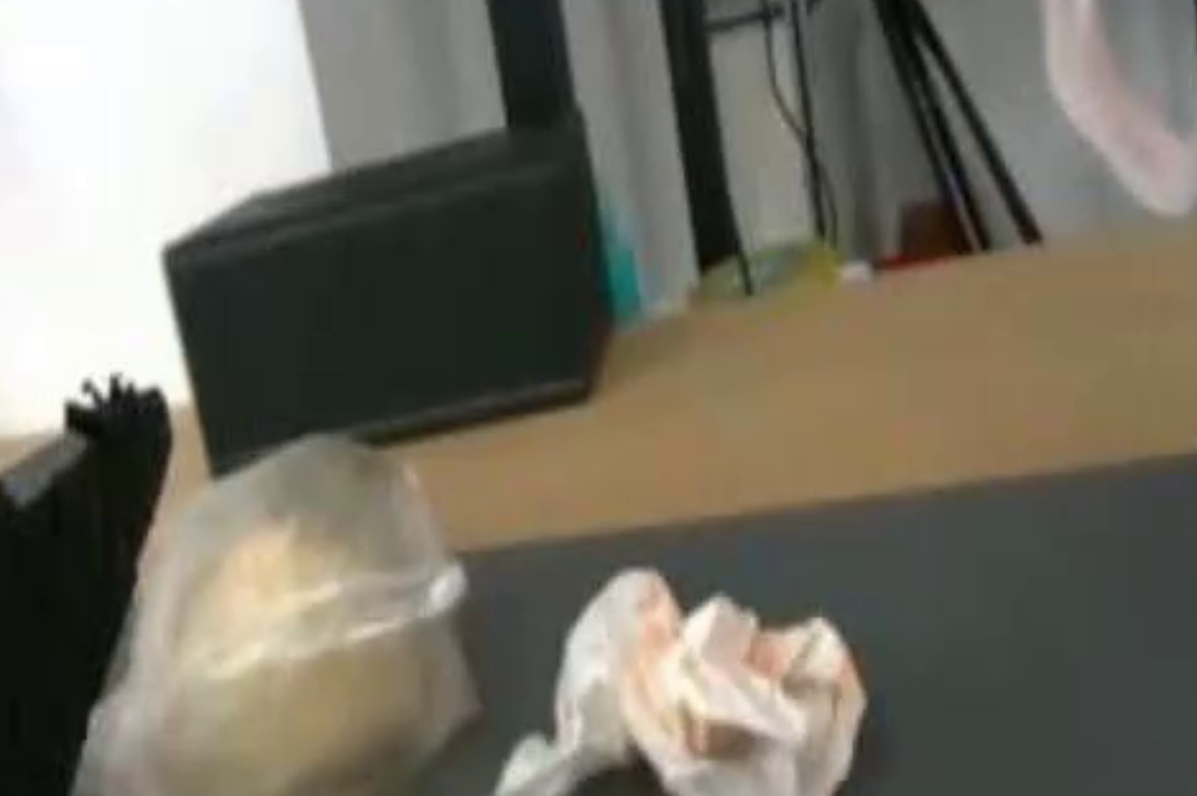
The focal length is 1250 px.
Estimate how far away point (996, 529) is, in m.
0.384
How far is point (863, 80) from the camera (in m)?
2.584
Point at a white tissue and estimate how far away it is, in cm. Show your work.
Pixel: (743, 718)
Edge pixels: (556, 687), (849, 769)
Size in pixels = √((849 − 556)² + (769 − 687)²) = 304 px
True size ≈ 7.5 cm
Distance = focal length × true size / size in pixels = 1250 × 7.5 / 304 = 30.8 cm
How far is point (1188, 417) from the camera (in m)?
0.421
